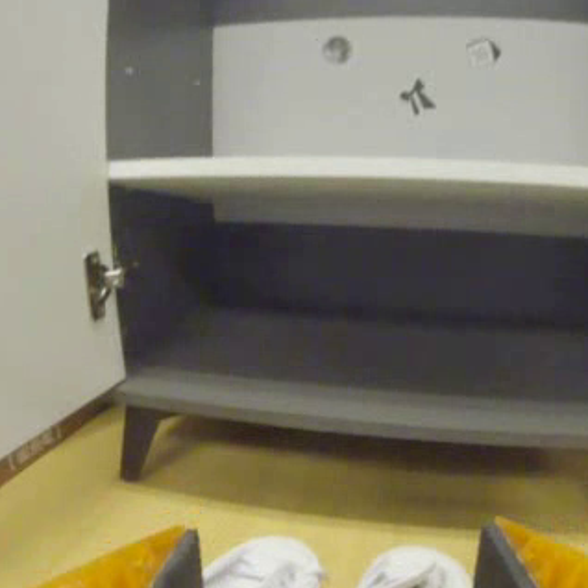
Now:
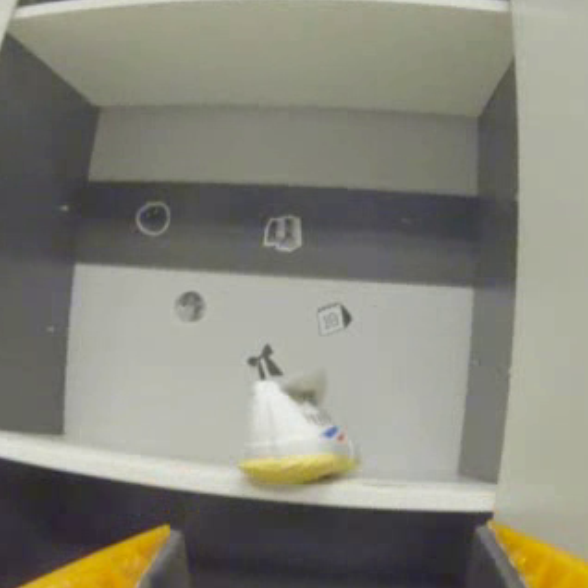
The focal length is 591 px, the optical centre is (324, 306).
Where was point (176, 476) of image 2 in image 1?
[365, 167]
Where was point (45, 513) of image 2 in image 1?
[203, 272]
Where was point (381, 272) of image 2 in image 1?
[525, 20]
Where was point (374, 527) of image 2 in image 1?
[535, 266]
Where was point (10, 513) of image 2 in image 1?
[171, 265]
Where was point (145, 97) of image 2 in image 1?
out of view
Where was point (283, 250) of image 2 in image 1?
out of view
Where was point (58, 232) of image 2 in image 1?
out of view
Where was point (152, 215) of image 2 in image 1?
out of view
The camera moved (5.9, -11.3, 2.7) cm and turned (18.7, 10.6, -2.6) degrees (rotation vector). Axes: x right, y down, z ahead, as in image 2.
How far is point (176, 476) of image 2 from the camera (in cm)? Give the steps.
In image 1: (365, 167)
Lens distortion: too large to triangulate
Estimated depth ≈ 40.2 cm
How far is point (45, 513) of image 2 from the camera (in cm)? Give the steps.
In image 1: (203, 272)
Lens distortion: too large to triangulate
Estimated depth ≈ 60.1 cm
